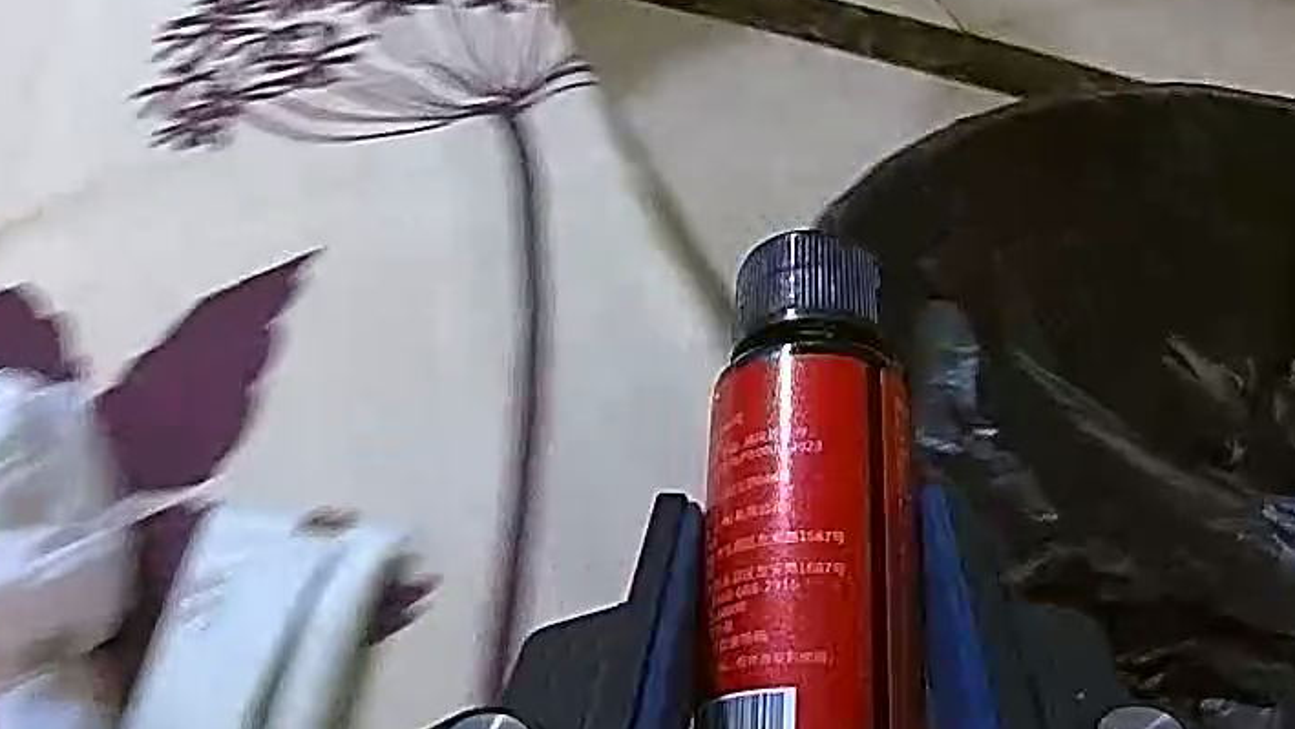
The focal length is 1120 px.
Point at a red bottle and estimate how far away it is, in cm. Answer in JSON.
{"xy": [811, 578], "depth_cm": 10.4}
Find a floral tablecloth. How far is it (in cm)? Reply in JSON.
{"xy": [66, 121], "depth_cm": 23.6}
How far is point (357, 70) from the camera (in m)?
0.244
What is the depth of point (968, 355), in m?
0.334
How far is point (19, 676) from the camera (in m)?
0.125
